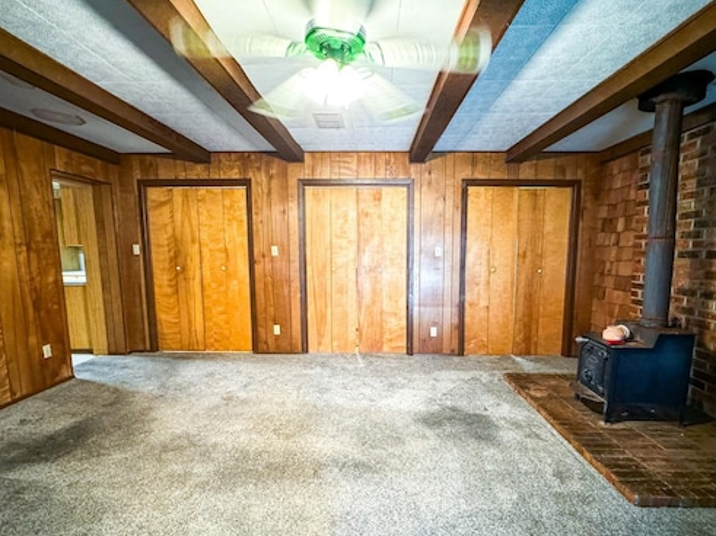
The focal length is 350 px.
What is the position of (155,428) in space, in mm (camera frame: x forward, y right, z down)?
(2370, -1409, 1131)

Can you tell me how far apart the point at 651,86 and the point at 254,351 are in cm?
425

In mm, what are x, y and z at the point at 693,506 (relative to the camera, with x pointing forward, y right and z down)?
(1536, 1582, 1129)

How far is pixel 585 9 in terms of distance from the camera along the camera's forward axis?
1.69m

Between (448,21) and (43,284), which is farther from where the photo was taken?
(43,284)

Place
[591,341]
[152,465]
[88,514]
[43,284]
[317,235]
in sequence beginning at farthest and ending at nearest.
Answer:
[317,235], [43,284], [591,341], [152,465], [88,514]

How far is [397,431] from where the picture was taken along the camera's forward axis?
7.56 feet

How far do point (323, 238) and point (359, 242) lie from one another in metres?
0.44

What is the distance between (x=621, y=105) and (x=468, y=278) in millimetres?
2042

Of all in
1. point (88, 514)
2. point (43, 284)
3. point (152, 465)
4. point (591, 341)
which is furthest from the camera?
point (43, 284)

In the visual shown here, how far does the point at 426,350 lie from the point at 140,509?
125 inches

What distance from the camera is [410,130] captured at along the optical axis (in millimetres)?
3402

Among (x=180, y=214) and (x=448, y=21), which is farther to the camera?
(x=180, y=214)

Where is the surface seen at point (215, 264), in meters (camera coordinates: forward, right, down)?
(4.31, -1.73, -0.02)

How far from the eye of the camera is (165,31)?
174 centimetres

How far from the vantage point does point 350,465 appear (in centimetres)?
192

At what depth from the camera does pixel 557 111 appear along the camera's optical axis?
2949 mm

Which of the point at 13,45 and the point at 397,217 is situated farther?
the point at 397,217

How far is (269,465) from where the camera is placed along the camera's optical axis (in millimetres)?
1930

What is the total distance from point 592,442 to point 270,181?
3881 millimetres

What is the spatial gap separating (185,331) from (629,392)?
14.7 ft

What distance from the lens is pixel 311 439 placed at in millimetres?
2218

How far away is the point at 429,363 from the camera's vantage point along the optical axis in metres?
3.82
